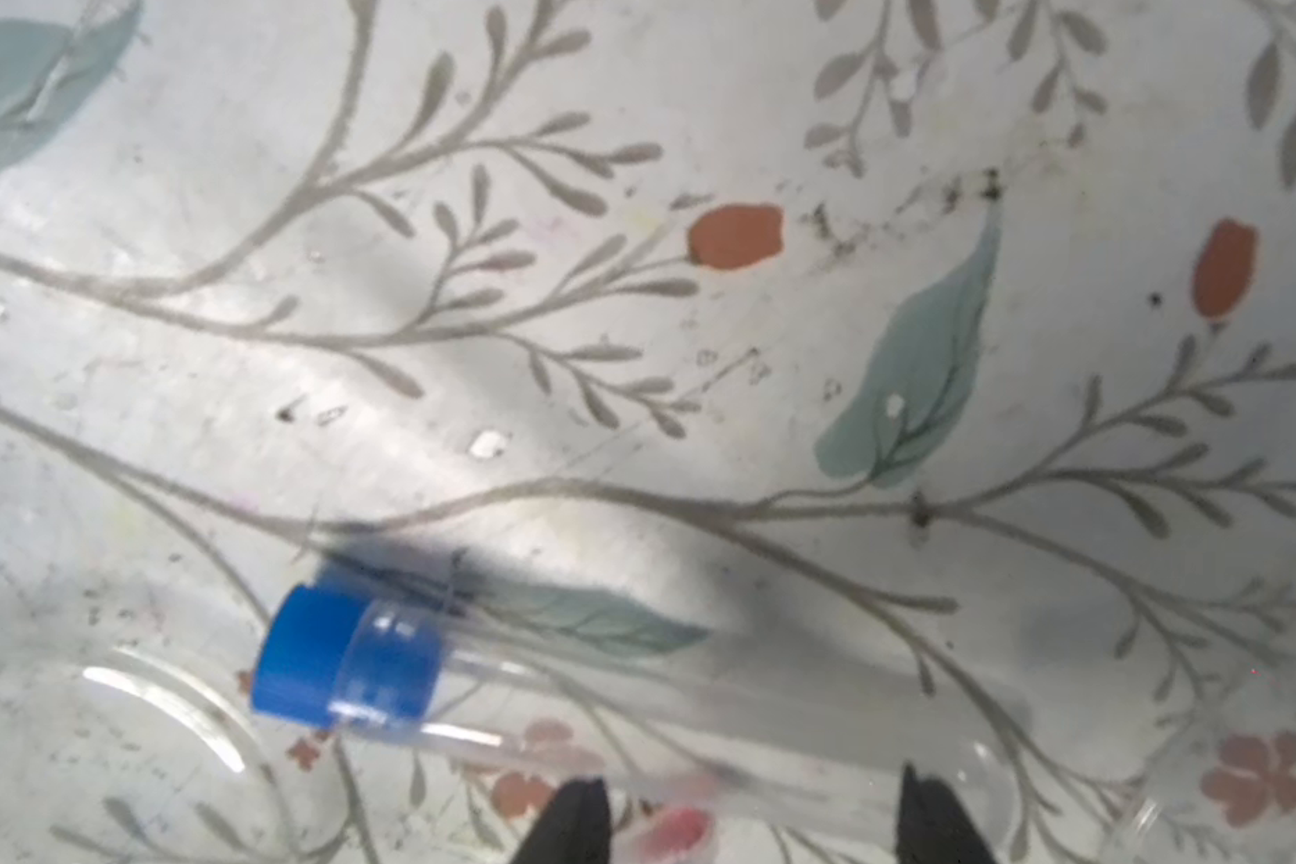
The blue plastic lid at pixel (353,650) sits 9.7 centimeters from the camera.
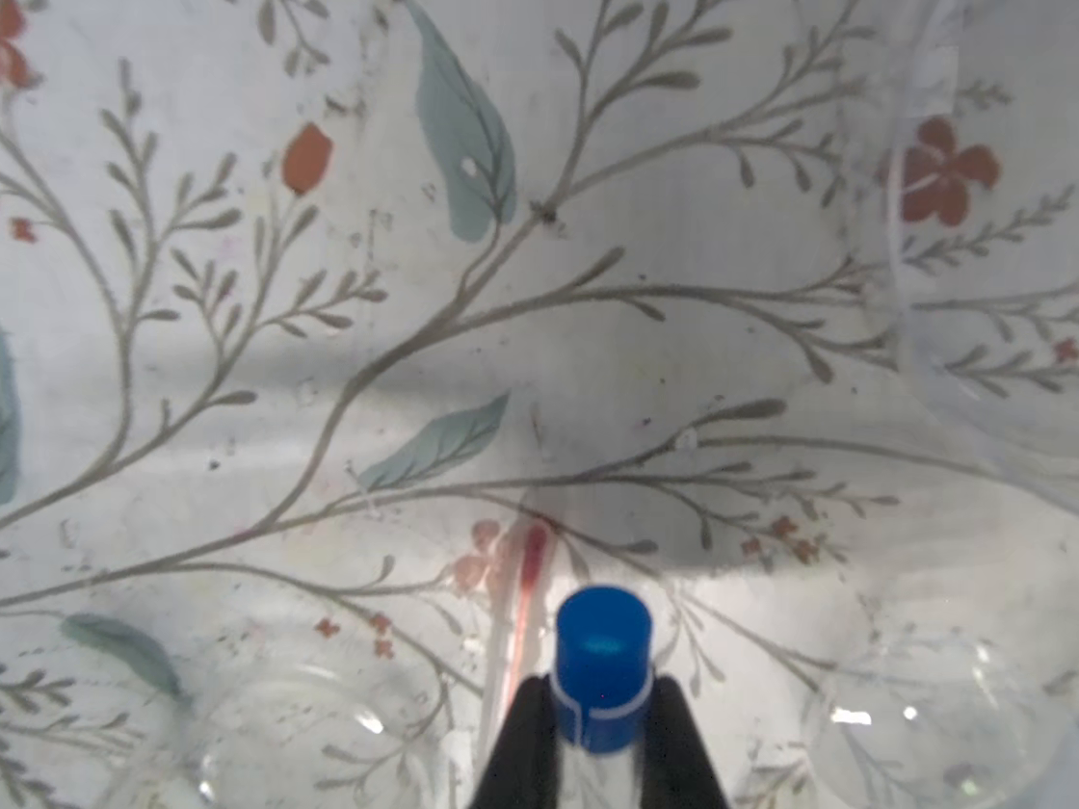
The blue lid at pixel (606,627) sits 8.3 centimeters from the camera.
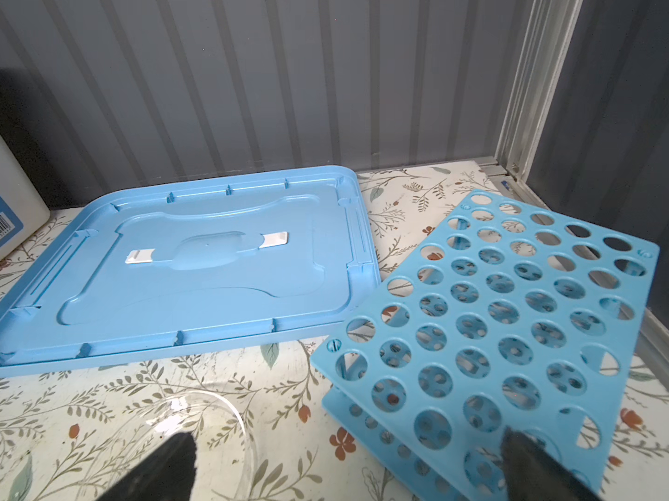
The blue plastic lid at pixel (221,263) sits 30.8 centimeters from the camera.
